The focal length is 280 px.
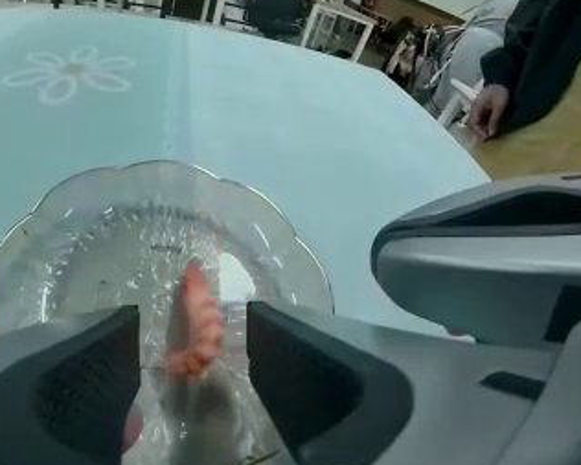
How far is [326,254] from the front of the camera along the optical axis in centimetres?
20.3

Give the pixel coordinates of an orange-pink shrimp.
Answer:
[192, 326]

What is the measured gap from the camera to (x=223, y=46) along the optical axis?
380 mm

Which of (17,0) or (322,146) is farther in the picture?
(17,0)

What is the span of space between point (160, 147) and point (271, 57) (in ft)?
1.077

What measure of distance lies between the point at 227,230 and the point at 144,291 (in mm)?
58

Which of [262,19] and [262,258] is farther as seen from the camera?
[262,19]

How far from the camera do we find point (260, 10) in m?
2.112

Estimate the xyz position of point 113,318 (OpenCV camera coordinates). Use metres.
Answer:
(-0.051, 0.029, 0.073)

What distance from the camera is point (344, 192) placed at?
0.256 meters

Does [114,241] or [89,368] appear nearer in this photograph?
[89,368]

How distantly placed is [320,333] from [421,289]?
0.103ft

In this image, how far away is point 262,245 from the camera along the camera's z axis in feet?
0.533

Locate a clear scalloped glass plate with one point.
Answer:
(35,245)

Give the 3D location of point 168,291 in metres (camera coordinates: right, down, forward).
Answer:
(-0.056, 0.030, 0.125)

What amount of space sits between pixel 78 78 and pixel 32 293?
9.62 inches

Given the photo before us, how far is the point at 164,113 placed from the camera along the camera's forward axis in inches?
8.67

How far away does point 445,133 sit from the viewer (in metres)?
0.513

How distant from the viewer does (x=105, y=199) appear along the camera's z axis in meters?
0.128
